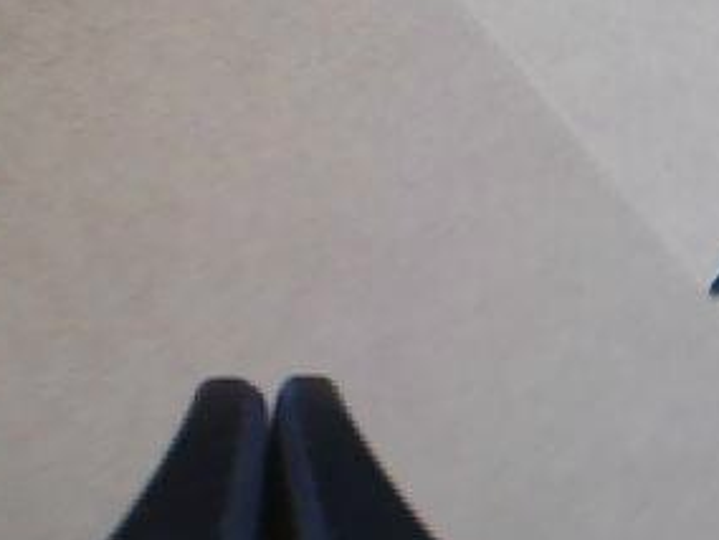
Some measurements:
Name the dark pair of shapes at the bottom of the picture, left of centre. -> They are the two fingers of the gripper.
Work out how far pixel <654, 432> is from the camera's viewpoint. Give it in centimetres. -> Somewhere near 29.1 cm.
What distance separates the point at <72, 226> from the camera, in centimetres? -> Its depth is about 30.0 cm.
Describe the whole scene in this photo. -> The view is mostly a plain, pale grey-beige surface, with a faint diagonal line crossing the upper right and a slightly lighter area beyond it. Two dark gripper fingers reach in from the bottom, close together. A small bit of something dark blue is just visible at the right edge.
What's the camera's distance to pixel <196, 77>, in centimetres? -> About 32.7 cm from the camera.
